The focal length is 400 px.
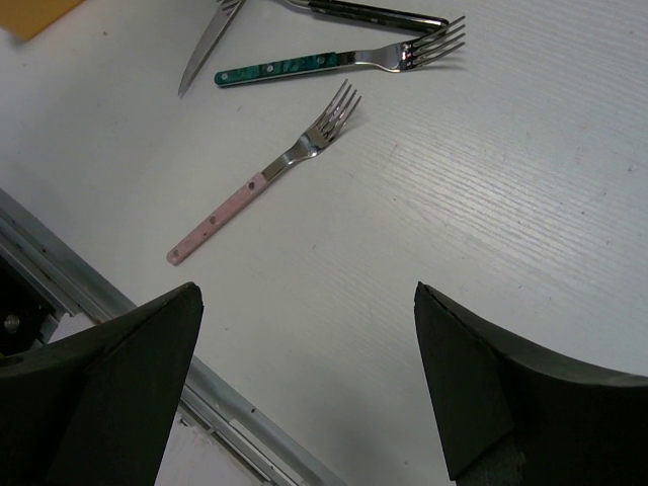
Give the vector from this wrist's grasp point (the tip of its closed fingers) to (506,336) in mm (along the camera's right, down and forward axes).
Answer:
(50, 5, -54)

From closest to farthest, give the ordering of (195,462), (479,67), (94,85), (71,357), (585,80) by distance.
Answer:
1. (71,357)
2. (585,80)
3. (479,67)
4. (195,462)
5. (94,85)

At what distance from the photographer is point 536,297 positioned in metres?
0.259

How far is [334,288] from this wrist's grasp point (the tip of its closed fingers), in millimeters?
157

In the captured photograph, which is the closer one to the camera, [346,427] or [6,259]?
[346,427]

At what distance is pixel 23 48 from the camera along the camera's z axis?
1.510 ft

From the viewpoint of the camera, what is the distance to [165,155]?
373 millimetres

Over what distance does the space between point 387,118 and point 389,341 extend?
0.169m

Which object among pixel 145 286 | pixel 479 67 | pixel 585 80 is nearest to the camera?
pixel 585 80

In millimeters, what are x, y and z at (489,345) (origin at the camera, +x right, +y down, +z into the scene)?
(37, 22, 88)

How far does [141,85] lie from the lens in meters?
0.393

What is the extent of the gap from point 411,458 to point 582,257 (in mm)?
177

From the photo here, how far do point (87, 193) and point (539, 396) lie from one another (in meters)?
0.444

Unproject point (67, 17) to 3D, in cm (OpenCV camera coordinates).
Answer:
(-28.9, -26.0, 44.1)

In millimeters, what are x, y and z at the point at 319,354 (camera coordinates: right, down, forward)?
(-4, 81, 304)

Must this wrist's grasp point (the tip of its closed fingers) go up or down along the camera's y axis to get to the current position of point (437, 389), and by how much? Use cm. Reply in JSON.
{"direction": "down", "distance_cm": 2.6}

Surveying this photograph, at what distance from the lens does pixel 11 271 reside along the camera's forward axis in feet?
1.355

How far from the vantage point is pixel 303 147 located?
325mm

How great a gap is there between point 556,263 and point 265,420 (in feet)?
0.808

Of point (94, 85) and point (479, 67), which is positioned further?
point (94, 85)

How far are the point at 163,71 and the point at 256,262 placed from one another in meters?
0.219

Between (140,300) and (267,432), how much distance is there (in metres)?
0.167

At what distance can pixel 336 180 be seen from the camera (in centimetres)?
31.4

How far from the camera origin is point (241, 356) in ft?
1.067

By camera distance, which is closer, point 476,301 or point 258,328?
point 476,301

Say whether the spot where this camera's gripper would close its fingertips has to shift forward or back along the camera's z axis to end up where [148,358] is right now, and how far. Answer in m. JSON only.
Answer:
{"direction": "back", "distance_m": 0.046}

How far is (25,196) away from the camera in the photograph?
0.433 metres
